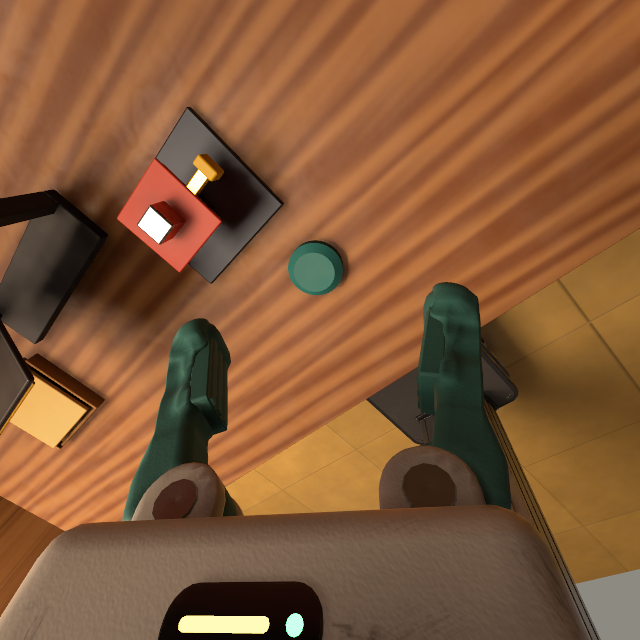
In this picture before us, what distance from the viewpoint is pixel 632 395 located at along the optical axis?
1.284 meters

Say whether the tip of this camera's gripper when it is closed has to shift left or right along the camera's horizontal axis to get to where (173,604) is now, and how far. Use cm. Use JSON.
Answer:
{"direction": "left", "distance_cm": 1.8}

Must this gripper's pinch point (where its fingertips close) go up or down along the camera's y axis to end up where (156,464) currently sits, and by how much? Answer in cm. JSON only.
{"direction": "down", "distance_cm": 3.2}

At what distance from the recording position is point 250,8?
269mm

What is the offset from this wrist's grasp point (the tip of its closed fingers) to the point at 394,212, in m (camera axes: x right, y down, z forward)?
(0.074, -0.109, 0.208)

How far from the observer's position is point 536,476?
1.560 metres

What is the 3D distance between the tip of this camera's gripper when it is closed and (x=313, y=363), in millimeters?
316

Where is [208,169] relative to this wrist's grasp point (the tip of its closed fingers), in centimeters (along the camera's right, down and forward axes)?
(-8.9, -12.1, 14.1)

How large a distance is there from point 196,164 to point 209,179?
1.4 centimetres

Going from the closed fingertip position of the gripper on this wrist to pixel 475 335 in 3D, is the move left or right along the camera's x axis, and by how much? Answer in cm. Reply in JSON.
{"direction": "right", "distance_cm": 4.3}

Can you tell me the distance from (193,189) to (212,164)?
1.09 inches

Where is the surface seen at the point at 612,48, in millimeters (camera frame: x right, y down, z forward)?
(223, -207, 253)

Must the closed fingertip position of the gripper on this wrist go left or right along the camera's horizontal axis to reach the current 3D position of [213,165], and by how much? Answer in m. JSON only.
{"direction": "left", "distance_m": 0.086}

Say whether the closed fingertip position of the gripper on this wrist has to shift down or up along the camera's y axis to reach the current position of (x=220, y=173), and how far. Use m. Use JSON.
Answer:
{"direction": "up", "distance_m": 0.121}

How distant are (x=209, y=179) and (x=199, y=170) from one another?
12mm

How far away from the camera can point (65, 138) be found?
0.337 meters

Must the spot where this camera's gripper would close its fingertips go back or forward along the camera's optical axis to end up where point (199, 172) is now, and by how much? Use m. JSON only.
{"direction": "forward", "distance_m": 0.147}

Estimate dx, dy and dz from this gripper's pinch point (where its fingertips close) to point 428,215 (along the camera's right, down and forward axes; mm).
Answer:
(107, -105, 205)

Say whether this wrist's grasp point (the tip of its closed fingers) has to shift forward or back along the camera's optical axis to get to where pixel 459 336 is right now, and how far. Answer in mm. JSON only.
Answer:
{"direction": "back", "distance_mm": 31}

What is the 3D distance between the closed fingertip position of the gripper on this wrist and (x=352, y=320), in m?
0.276
